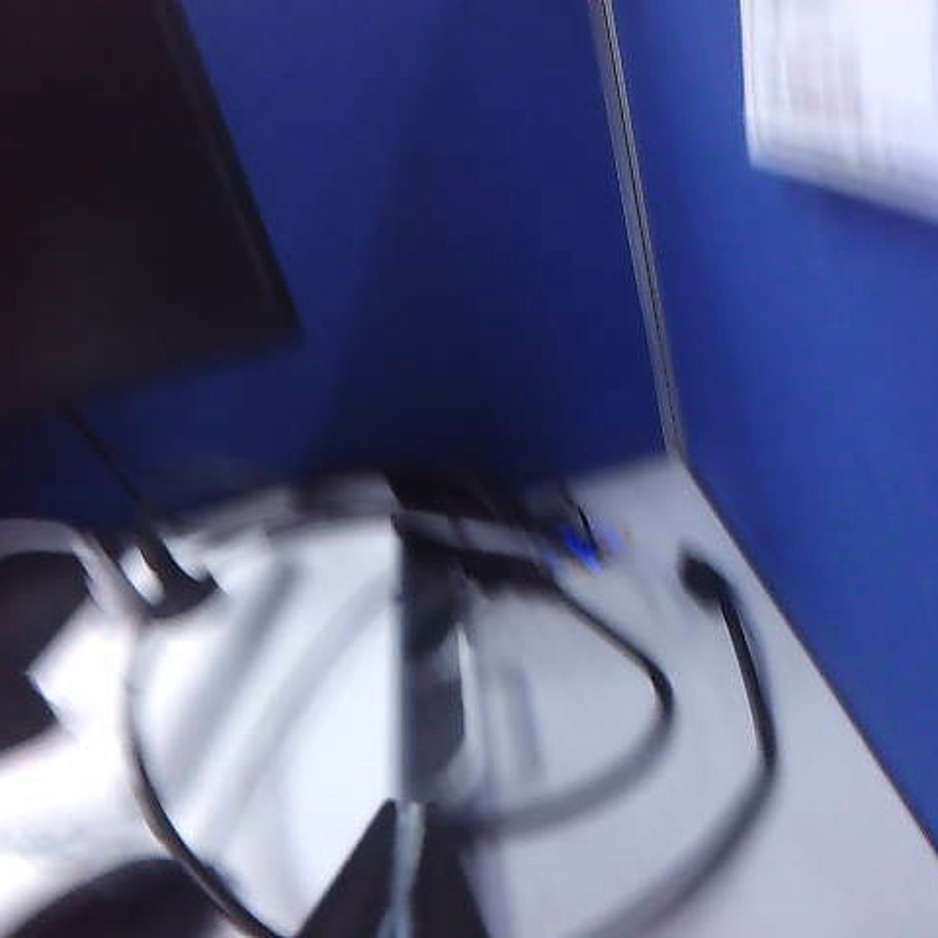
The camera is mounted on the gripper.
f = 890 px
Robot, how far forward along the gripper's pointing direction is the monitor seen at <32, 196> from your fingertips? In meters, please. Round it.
0.34 meters more.
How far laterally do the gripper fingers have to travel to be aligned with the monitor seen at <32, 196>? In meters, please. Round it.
It's 0.20 meters left.
